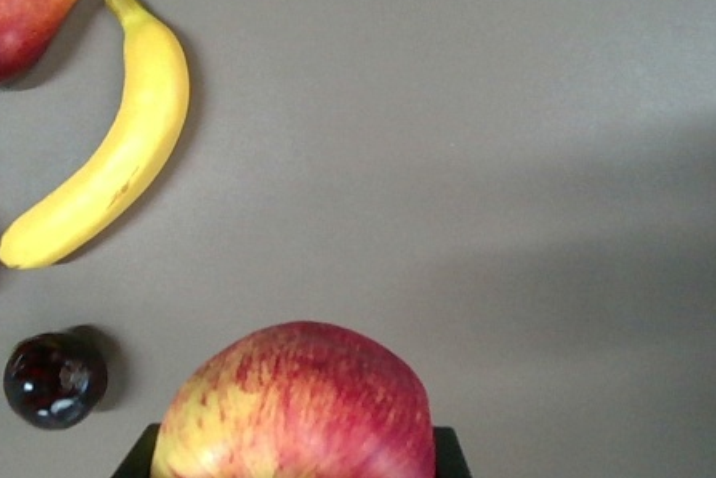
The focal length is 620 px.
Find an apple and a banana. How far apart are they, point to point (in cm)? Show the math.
Apple: pixel (295, 456), depth ~ 12.0 cm
Banana: pixel (85, 204), depth ~ 37.7 cm
Difference across the image ~ 15.8 cm
Depth difference = 37.7 - 12.0 = 25.7 cm
Total distance = sqrt(difference across the image**2 + depth difference**2) = sqrt(15.8**2 + 25.7**2) = 30.2 cm
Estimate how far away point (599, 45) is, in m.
0.389
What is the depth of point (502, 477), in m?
0.423
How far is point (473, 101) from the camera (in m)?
0.396
